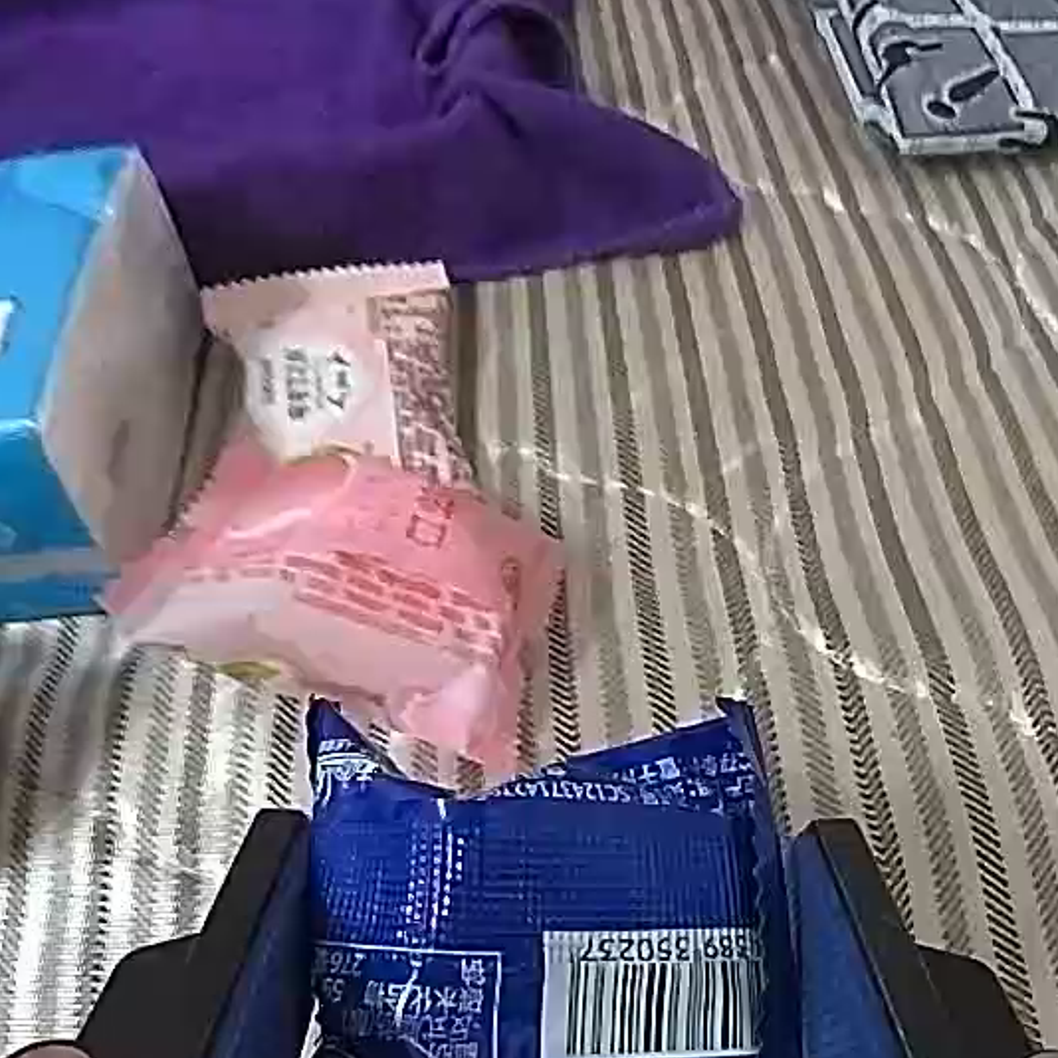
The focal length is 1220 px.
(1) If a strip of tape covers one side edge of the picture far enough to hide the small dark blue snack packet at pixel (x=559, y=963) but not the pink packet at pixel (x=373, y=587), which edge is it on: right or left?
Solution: Right
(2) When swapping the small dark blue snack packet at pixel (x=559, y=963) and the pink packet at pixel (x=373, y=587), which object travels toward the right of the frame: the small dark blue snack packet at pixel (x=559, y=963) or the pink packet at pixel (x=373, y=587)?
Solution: The pink packet
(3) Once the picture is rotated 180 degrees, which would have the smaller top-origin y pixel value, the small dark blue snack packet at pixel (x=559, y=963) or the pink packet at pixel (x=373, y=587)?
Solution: The small dark blue snack packet
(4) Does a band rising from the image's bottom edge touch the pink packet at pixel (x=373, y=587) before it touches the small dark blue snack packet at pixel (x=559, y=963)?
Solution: No
